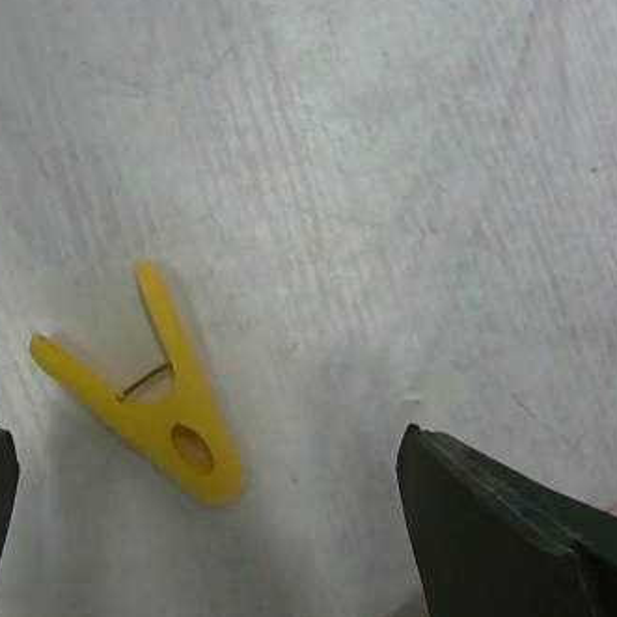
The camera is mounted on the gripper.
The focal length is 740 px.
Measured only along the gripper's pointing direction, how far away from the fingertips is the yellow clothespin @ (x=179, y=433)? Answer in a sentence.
The forward offset of the yellow clothespin @ (x=179, y=433) from the gripper's fingertips along the tool axis is 1.3 centimeters.

